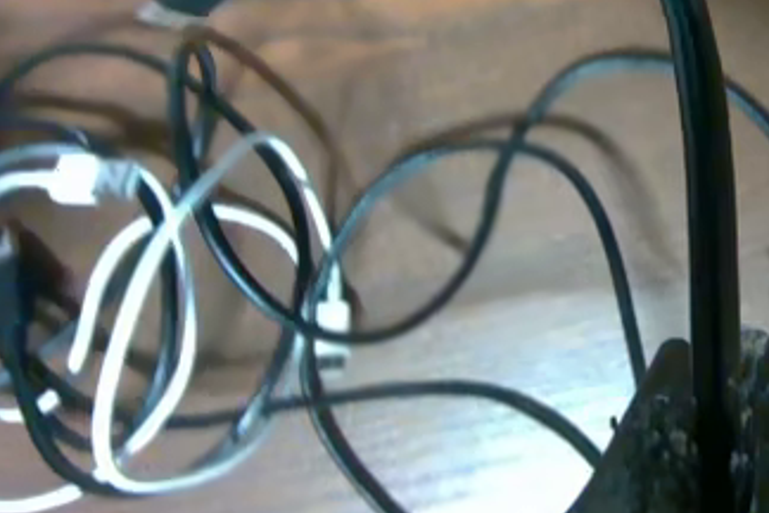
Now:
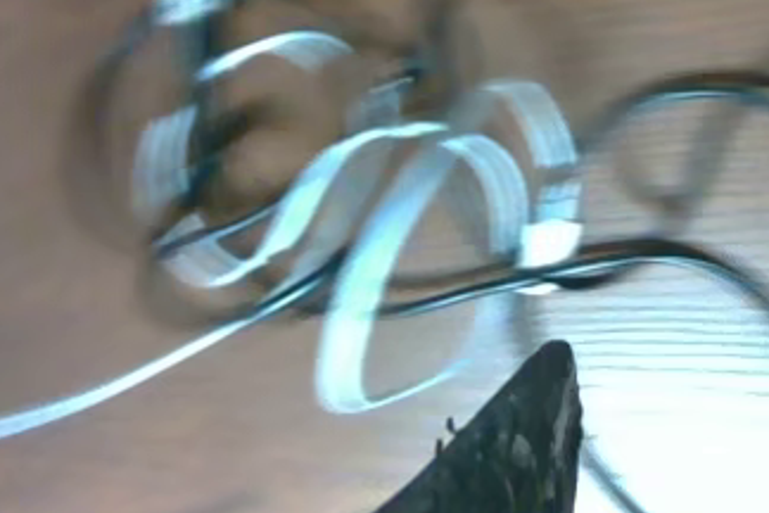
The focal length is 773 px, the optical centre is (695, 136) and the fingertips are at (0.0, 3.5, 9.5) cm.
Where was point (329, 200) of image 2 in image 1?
[110, 309]
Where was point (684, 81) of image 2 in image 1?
[453, 137]
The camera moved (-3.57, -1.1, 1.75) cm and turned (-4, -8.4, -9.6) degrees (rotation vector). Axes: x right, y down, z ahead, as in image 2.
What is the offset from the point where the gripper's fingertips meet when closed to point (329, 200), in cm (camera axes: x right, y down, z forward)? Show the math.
In image 1: (110, 309)
Lens distortion: small
With the camera's turn undone = (110, 309) rotated by (4, 8.4, 9.6) degrees = (261, 159)
Shift in x = 261 - 329 = -68 px
Pixels from centre = 261 - 695 = -434 px
Depth = (focal length * move right - pixels from centre * move ahead) / shift = (773 * (-3.57) - (-434) * 1.75) / (-68) = (-2759.61 - (-759.5)) / (-68) = -2000.11 / (-68) = 29.4 cm
Right of the camera = (x - centre x) * depth / focal length = (329 - 695) * 29.4 / 773 = -13.9 cm
Down from the camera = (y - centre y) * depth / focal length = (200 - 136) * 29.4 / 773 = 2.4 cm
From the fingertips = (right, down, depth) - fingertips = (-13.9, 2.4, 29.4) - (0.0, 3.5, 9.5) = (-13.9, -1.1, 19.9) cm
Between the fingers? no
